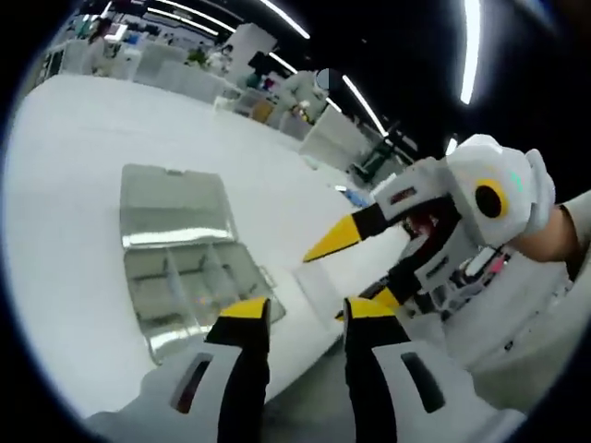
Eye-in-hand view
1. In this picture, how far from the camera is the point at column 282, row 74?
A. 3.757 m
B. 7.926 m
A
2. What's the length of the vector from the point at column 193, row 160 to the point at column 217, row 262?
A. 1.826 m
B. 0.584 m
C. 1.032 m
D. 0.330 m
D
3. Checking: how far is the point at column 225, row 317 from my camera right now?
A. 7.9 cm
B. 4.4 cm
A
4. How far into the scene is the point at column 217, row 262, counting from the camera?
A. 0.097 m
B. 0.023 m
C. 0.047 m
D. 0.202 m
D
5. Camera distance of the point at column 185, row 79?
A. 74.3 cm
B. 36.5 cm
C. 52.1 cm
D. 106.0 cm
A
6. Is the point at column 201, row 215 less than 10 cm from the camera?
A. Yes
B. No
B
